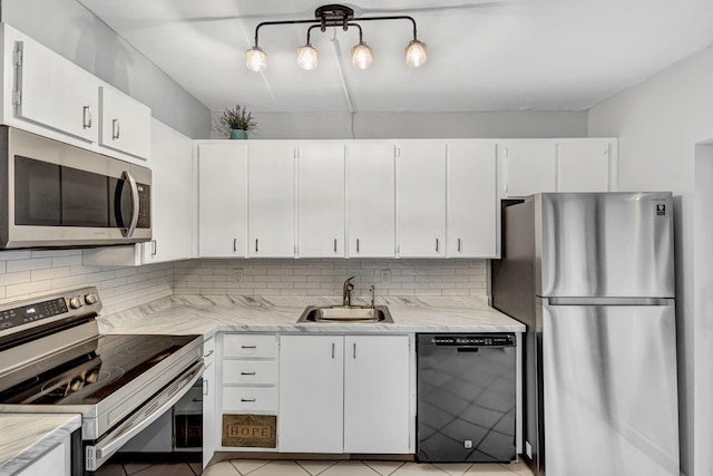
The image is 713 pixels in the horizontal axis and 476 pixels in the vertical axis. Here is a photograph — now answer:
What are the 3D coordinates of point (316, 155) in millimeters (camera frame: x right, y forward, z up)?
(-288, 3016, 600)

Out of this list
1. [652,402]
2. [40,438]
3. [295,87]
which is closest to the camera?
[40,438]

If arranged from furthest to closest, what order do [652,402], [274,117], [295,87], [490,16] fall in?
[274,117] → [295,87] → [652,402] → [490,16]

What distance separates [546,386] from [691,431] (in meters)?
0.83

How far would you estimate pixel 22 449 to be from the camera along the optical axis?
1.14m

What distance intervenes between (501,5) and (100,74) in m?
2.00

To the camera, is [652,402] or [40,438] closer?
[40,438]

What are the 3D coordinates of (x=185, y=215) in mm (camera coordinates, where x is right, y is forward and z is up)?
(-1178, 2854, 153)

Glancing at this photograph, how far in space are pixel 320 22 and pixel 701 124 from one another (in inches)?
83.0

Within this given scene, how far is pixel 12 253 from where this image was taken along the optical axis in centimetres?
179

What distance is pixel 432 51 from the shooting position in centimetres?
235

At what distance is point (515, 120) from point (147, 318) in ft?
10.4

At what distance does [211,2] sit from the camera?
1872 mm

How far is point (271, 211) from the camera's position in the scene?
3.02 metres

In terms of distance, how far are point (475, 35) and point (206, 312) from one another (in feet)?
8.26

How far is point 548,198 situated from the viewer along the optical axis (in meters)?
2.37

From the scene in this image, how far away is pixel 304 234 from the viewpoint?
3.01 m

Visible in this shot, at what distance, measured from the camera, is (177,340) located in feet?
7.26

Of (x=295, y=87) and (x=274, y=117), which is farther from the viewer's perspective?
(x=274, y=117)

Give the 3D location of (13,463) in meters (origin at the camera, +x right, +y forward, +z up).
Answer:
(-0.92, 1.11, -0.60)

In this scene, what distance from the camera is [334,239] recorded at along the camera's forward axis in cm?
301

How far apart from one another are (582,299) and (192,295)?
2804 mm
